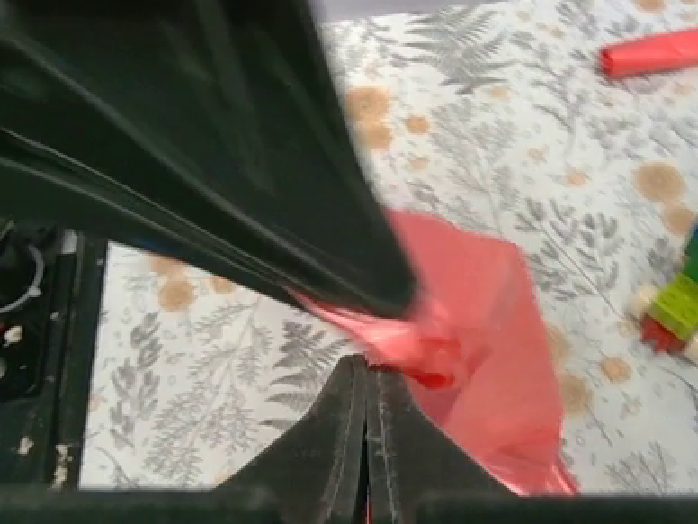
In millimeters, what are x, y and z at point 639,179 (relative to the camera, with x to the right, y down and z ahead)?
(240, -68, 575)

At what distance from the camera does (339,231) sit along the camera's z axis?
13.3 cm

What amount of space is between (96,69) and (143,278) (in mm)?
473

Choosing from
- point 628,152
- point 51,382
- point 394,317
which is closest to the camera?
point 394,317

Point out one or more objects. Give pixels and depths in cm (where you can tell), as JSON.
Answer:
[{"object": "bag", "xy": [483, 344]}, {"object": "red cylinder", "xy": [668, 49], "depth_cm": 62.0}]

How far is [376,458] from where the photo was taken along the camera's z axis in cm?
9.1

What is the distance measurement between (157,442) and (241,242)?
418mm

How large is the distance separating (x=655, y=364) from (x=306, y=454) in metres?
0.459

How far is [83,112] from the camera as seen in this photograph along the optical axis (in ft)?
0.375

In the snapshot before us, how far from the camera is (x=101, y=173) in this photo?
12.2 centimetres

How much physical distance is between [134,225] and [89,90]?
0.027 meters

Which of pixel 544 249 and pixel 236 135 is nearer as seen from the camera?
pixel 236 135

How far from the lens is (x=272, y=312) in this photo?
55.0 centimetres

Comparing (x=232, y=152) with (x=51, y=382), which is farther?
(x=51, y=382)

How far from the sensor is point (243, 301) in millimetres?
558

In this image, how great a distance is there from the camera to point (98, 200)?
0.127m

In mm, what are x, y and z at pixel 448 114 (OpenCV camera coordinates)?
(90, -132, 636)

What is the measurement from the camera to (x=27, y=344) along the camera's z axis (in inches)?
21.83
